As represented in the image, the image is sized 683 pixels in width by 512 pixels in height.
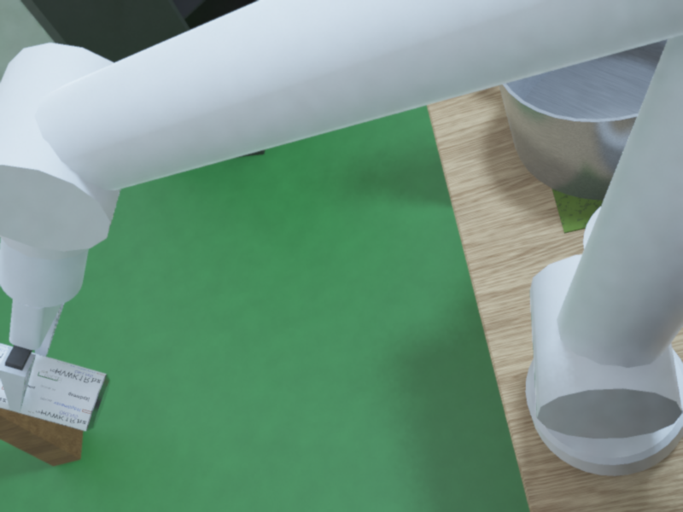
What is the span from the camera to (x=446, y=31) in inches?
12.00

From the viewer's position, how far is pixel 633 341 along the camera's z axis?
46.2 cm

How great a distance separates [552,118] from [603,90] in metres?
0.17

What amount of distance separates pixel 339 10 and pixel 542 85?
0.54m

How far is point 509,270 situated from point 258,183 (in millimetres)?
1389

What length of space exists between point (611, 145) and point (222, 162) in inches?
62.33

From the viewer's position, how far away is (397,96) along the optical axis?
0.34m

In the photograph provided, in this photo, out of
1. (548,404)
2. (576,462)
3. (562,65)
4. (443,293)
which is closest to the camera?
(562,65)

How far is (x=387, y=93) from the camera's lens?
1.114 feet

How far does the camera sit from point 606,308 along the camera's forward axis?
1.468 feet

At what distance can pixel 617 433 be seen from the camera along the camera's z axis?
548 mm

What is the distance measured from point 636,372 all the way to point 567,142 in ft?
0.83

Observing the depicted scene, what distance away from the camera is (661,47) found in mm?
787

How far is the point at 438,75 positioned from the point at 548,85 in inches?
21.24

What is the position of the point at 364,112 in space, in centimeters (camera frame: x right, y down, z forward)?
(1.0, -6.6, 35.7)

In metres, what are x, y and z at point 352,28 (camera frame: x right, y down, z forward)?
(0.004, -0.096, 0.326)

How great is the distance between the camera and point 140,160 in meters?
0.43

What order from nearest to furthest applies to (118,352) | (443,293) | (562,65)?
1. (562,65)
2. (443,293)
3. (118,352)

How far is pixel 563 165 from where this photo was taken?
27.81 inches

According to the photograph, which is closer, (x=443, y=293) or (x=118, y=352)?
(x=443, y=293)

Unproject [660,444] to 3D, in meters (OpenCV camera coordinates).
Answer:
(0.234, 0.138, 0.569)

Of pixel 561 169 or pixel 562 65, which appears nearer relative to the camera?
pixel 562 65
